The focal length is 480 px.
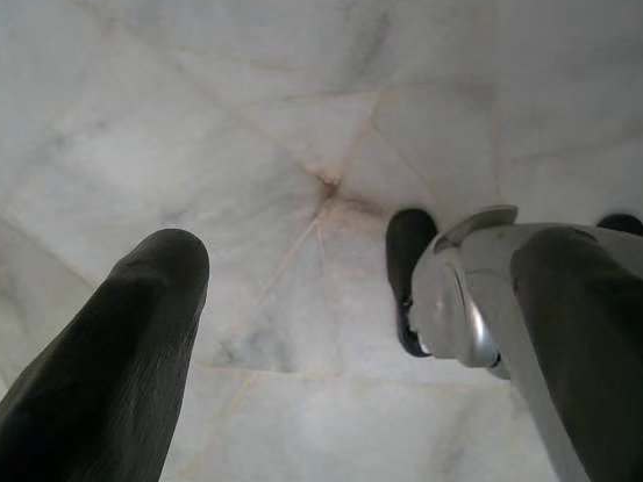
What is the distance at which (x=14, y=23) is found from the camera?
22.63 inches

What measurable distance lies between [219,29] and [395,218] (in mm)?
313

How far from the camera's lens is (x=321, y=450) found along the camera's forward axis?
642mm

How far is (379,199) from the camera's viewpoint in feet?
1.909

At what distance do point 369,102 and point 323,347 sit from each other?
1.033 ft

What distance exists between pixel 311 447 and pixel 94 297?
2.069 feet

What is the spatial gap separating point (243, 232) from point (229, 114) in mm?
148

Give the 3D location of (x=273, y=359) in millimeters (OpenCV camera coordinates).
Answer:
(-62, 155, 623)

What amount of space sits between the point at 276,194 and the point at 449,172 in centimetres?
21.5

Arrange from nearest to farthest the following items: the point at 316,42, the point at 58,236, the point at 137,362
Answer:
the point at 137,362, the point at 316,42, the point at 58,236

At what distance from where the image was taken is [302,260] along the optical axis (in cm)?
60.0

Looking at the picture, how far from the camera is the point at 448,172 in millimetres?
571

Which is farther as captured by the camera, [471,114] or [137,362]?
[471,114]

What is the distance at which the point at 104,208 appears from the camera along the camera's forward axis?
0.607 meters

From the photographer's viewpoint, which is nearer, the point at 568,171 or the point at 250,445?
the point at 568,171

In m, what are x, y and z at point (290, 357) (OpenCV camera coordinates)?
(-0.041, 0.151, 0.621)

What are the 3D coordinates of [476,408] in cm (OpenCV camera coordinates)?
(20.2, 21.9, 61.8)

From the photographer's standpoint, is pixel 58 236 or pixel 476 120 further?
pixel 58 236

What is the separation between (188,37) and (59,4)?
0.164 m

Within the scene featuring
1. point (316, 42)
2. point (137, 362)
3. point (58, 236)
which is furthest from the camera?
point (58, 236)

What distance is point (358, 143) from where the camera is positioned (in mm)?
573

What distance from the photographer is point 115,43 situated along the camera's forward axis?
0.571 meters

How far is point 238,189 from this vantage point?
1.941ft
